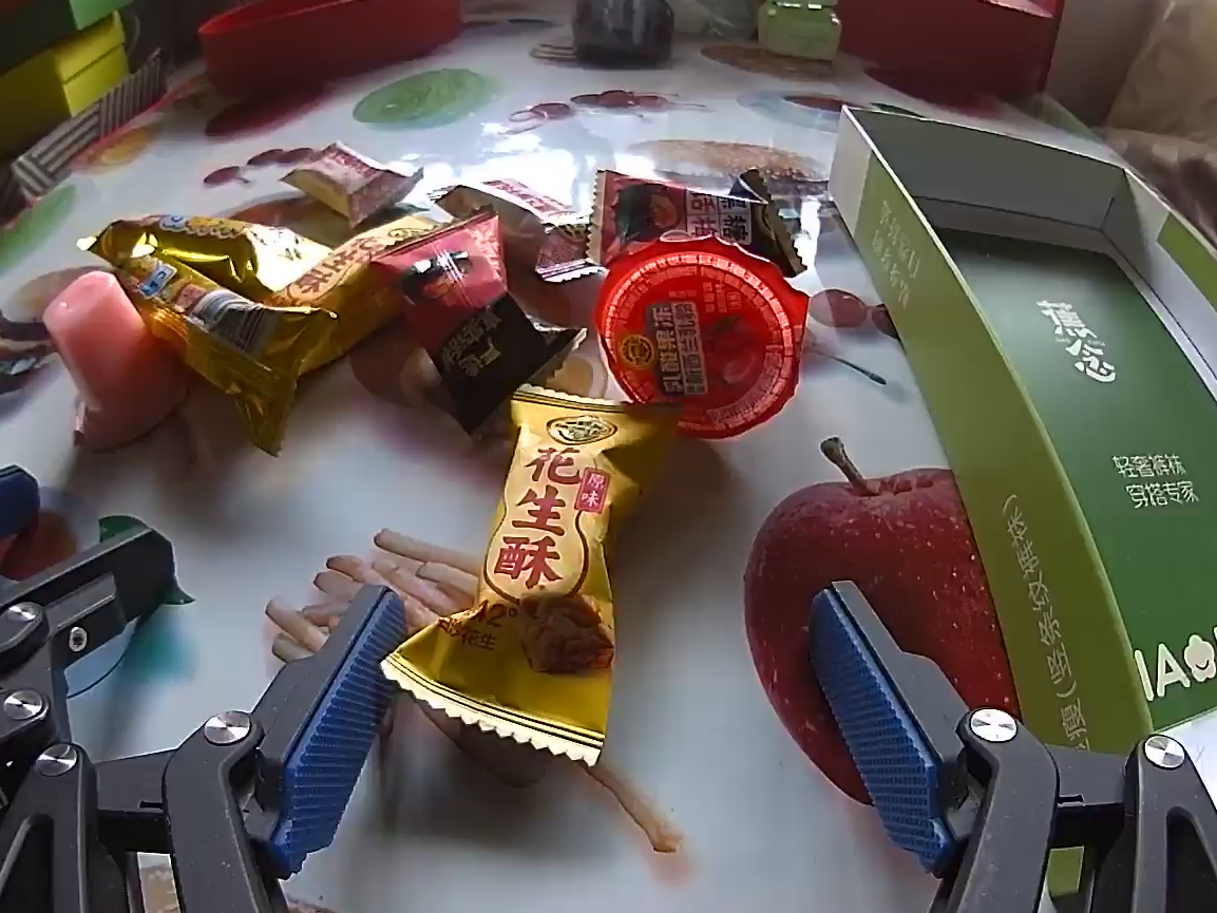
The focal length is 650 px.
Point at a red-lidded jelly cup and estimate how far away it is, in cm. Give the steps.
Position in the image: (702, 326)
Edges: (603, 289), (796, 379)
Apparent size = √((796 − 603)² + (379 − 289)²) = 213 px
Actual size ≈ 4.7 cm
Distance from the camera = focal length × actual size / apparent size = 650 × 4.7 / 213 = 14.3 cm
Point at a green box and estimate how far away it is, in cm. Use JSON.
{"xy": [1130, 540], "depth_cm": 12.3}
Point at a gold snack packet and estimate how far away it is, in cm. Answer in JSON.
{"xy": [520, 664], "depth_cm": 10.4}
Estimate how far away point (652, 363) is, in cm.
14.6
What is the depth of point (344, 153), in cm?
23.1
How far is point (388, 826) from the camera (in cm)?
9.4
